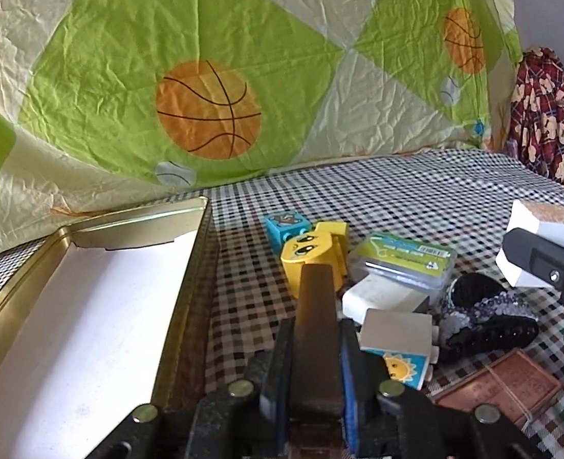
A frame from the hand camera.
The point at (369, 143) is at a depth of 21.6 in.
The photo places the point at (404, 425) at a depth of 2.3 in.
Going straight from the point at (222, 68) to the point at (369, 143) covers 11.6 in.
